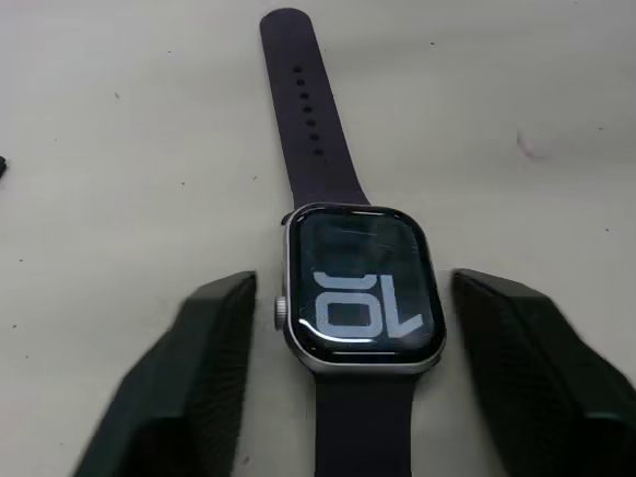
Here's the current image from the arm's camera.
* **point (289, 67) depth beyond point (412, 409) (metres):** 0.051
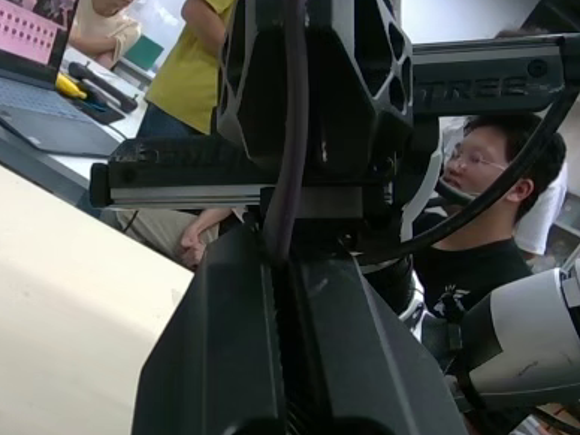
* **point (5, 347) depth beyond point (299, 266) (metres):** 0.290
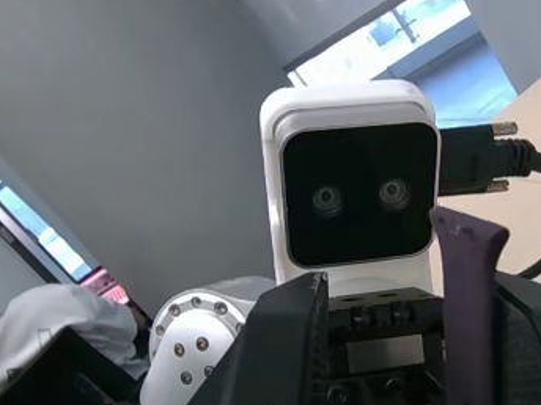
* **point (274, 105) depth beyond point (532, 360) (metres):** 0.090
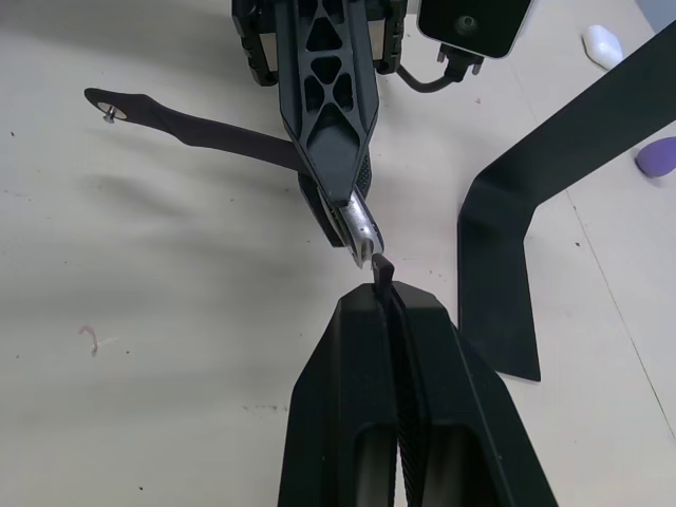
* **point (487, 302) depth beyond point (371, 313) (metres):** 0.186
